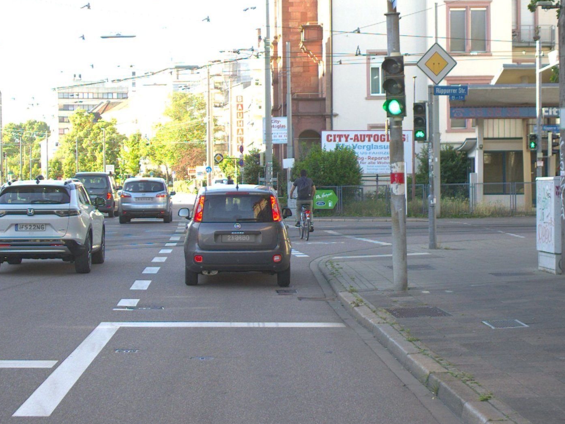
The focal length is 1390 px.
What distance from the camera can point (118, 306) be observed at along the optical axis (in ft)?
58.3

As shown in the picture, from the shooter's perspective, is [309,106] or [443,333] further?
[309,106]

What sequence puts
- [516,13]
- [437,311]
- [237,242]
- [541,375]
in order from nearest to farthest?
[541,375], [437,311], [237,242], [516,13]

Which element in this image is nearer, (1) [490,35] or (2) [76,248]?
(2) [76,248]

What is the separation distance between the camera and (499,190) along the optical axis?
6491 cm

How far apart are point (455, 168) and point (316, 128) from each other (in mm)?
9444

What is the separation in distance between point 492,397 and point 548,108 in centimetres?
4524

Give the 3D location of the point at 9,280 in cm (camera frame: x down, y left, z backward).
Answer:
(106, 424, -2155)

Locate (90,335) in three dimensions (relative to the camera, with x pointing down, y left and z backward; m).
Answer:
(1.28, 2.01, -14.52)

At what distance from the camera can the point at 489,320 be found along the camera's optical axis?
584 inches

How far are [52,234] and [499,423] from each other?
14239 millimetres

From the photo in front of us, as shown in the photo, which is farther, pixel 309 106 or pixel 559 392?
pixel 309 106

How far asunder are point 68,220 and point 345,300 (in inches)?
201

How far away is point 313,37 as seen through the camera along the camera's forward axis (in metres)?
77.8

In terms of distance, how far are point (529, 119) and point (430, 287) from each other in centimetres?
4656

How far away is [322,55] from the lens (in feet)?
255

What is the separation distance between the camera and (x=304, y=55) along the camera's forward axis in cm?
7786

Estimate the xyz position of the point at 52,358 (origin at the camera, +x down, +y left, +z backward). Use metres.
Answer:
(1.32, 2.09, -12.59)

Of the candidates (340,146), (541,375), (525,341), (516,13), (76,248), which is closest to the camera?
(541,375)

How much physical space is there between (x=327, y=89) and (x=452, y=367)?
67139 mm

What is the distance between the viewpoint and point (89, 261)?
2245 cm

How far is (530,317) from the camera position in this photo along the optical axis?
49.2ft

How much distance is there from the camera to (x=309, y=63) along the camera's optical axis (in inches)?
3064
